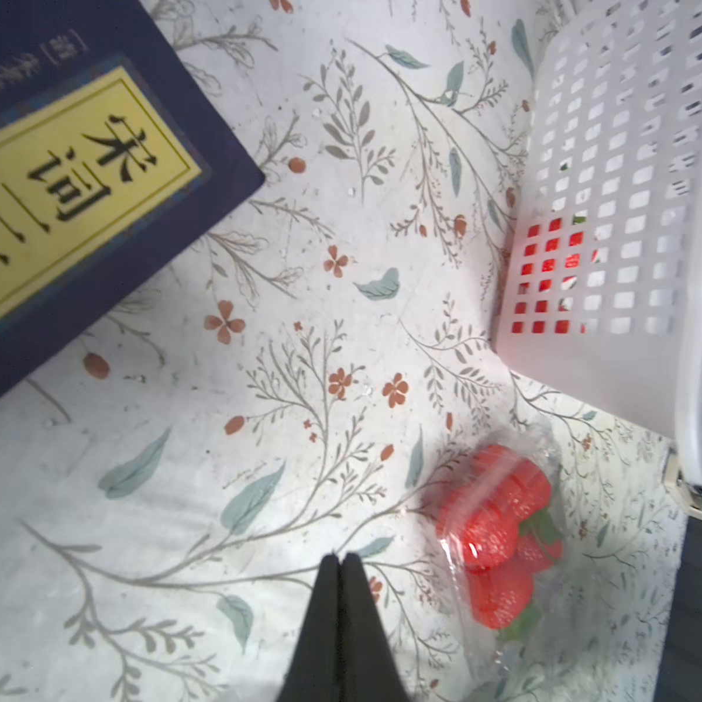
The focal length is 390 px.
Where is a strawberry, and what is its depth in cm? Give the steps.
Pixel: (500, 588)
Edge pixels: (494, 568), (511, 624)
Size in the image = sqrt((511 - 494)^2 + (624 - 568)^2) = 59 px
True size ≈ 3.1 cm
Depth = focal length * true size / size in the image = 390 * 3.1 / 59 = 20.5 cm
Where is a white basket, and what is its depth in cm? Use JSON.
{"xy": [660, 279], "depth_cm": 15.2}
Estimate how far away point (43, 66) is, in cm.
9.4
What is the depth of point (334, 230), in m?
0.168
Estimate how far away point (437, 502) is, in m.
0.226
